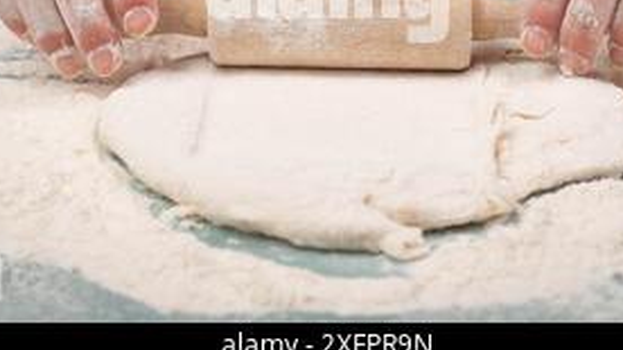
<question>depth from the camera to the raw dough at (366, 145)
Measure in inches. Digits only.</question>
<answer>39.6</answer>
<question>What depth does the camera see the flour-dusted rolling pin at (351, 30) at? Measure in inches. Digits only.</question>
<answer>42.6</answer>
